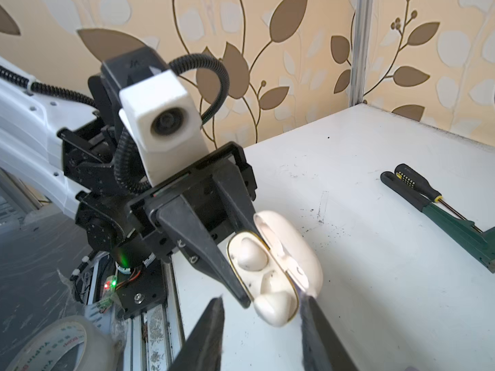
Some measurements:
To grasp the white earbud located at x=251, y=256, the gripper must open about 0.018 m.
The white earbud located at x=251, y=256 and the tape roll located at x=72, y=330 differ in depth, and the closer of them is the white earbud.
